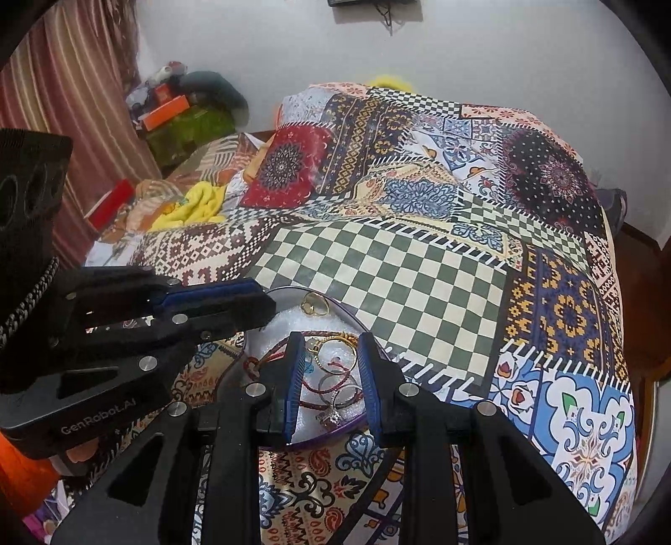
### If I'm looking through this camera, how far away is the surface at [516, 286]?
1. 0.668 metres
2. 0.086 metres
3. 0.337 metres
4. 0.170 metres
4. 0.170 metres

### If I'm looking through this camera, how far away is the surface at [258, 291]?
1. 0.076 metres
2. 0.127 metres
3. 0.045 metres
2. 0.127 metres

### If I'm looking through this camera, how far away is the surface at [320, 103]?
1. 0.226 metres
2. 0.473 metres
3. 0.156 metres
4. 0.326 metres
2. 0.473 metres

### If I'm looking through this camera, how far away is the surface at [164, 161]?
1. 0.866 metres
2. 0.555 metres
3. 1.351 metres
3. 1.351 metres

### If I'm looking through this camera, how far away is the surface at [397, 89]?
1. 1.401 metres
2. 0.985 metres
2. 0.985 metres

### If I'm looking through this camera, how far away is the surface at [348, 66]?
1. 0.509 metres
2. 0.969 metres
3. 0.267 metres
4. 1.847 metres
2. 0.969 metres

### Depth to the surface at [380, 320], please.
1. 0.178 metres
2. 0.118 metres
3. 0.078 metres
1. 0.178 metres

